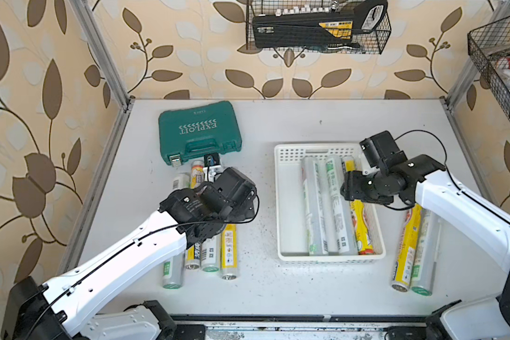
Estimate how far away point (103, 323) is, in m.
0.53
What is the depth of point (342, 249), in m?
0.85
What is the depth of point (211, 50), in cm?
109.9
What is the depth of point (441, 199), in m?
0.55
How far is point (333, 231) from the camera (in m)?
0.91
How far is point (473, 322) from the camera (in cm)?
57.7
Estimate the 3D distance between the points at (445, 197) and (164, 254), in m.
0.44
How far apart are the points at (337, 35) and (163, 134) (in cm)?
59.7
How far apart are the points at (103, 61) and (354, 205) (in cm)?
90.2
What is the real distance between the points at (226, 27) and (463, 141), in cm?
87.5
